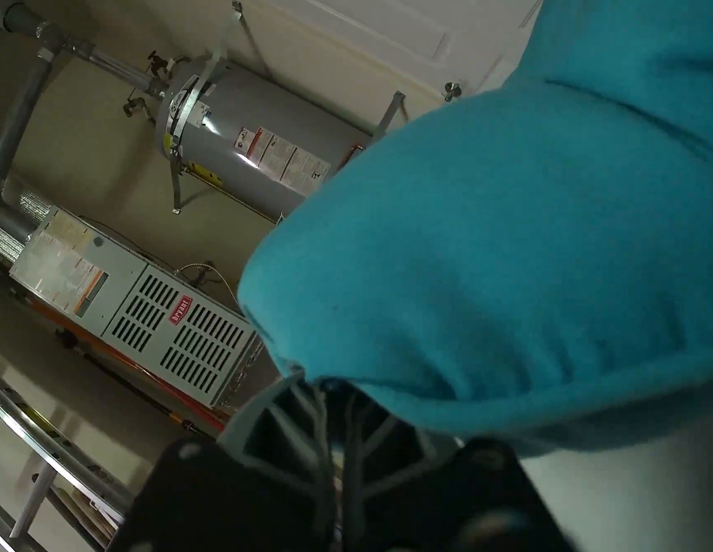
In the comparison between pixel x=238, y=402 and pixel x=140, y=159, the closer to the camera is pixel x=238, y=402.
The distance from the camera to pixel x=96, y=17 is 2.24 m.
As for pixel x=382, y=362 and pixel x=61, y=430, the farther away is pixel x=61, y=430.
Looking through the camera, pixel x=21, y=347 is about 1.53 m away.
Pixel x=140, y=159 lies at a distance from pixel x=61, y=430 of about 1.61 m.
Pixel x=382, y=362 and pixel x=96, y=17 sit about 3.23 m from each other.
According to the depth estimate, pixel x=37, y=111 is 2.21 m from the camera.
